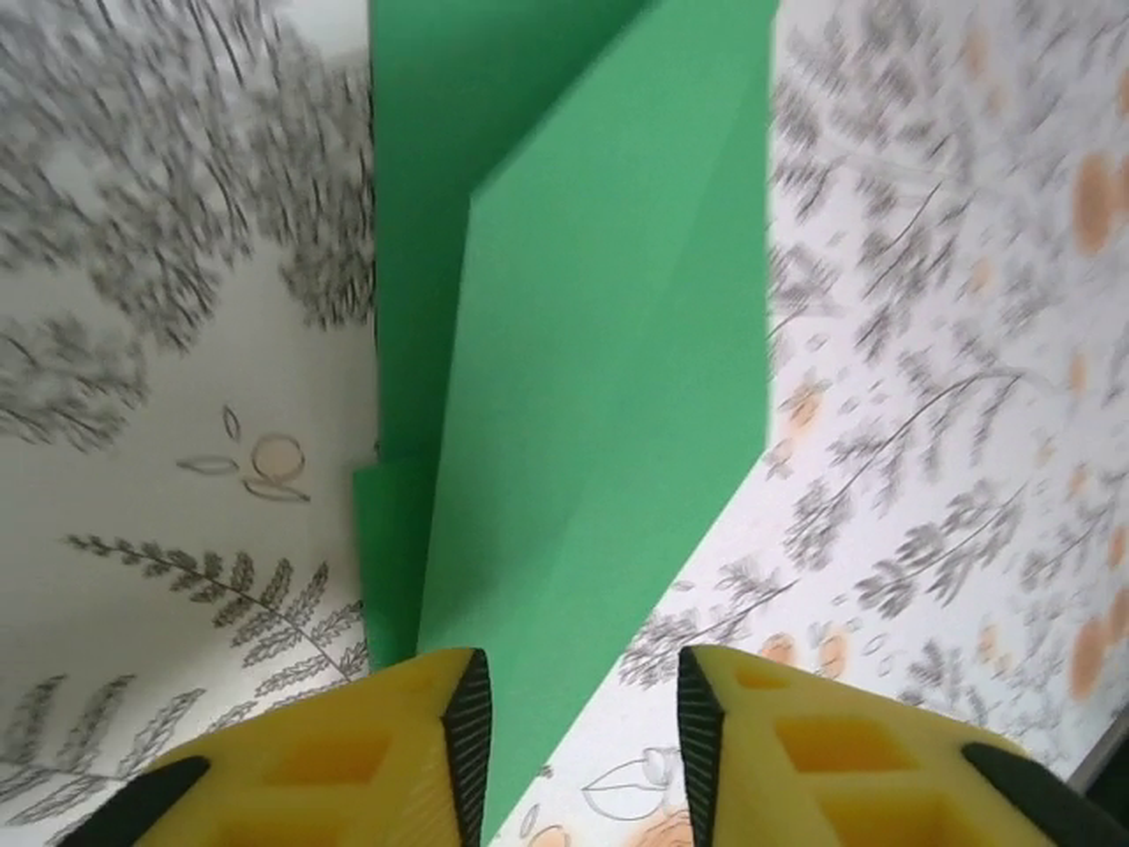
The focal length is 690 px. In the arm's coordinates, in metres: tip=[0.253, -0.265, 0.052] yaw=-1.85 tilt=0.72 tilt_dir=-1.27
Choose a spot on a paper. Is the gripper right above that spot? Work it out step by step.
Paper: at (605, 415)
Where the gripper would land: (464, 605)
Gap right in the picture ~ 0.030 m
Gap up in the picture ~ 0.033 m
Picture right, in the arm's axes = (cos(yaw), sin(yaw)) = (cos(-1.85), sin(-1.85)) = (-0.276, -0.961)
Picture up, in the arm's axes = (-sin(yaw), cos(yaw)) = (0.961, -0.276)
Move = gap right * picture right + gap up * picture up = 0.030 * (-0.276, -0.961) + 0.033 * (0.961, -0.276) = (0.023, -0.038) m
New position = tip + move = (0.253, -0.265) + (0.023, -0.038) = (0.276, -0.303) m
Distance to move = sqrt(0.023**2 + (-0.038)**2) = 0.044 m
Lined up (within 0.02 m)? 0.044 >= 0.02, so no
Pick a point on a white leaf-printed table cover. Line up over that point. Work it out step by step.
White leaf-printed table cover: at (919, 547)
Where the gripper would land: (464, 605)
Gap right in the picture ~ 0.161 m
Gap up in the picture ~ -0.017 m (measured parallel to the ground, though from here the point appears above the landing spot)
Picture right, in the arm's axes = (cos(yaw), sin(yaw)) = (cos(-1.85), sin(-1.85)) = (-0.276, -0.961)
Picture up, in the arm's axes = (-sin(yaw), cos(yaw)) = (0.961, -0.276)
Move = gap right * picture right + gap up * picture up = 0.161 * (-0.276, -0.961) + (-0.017) * (0.961, -0.276) = (-0.061, -0.150) m
New position = tip + move = (0.253, -0.265) + (-0.061, -0.150) = (0.192, -0.415) m
Distance to move = sqrt((-0.061)**2 + (-0.150)**2) = 0.162 m
Lined up before moving (within 0.02 m)? 0.162 >= 0.02, so no
